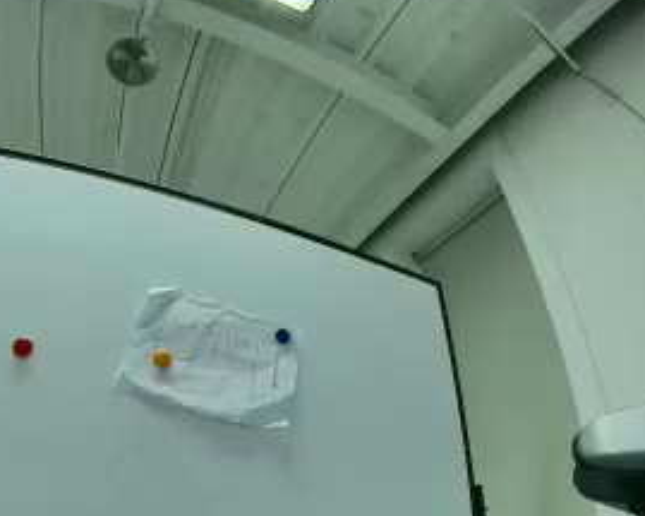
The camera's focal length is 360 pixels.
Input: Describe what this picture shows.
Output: A tilted view looks up at a whiteboard with a few colored magnets and a crumpled sheet on it, beneath a pale paneled ceiling with beams and a light.
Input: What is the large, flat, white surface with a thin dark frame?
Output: A whiteboard
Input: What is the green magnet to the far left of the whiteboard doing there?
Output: The magnet at the far left is red, not green, and it is just stuck to the board.
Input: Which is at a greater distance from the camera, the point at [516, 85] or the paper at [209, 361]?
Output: the point at [516, 85]
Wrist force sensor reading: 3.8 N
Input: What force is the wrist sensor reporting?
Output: 3.8 N
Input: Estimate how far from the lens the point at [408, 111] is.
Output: 165.3 centimetres
